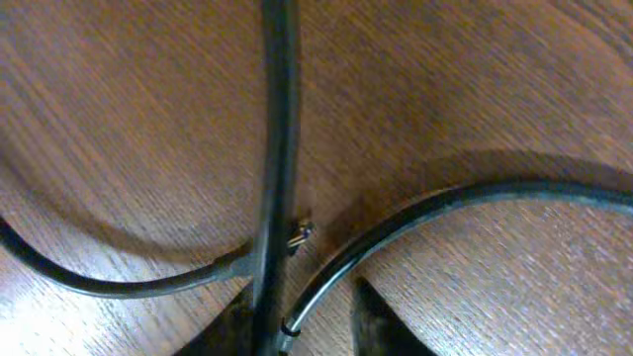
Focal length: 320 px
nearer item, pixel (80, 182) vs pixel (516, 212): Pixel (516, 212).
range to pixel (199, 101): 10.1 centimetres.
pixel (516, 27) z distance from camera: 7.9 centimetres.
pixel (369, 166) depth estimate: 9.3 centimetres.
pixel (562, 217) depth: 8.4 centimetres.
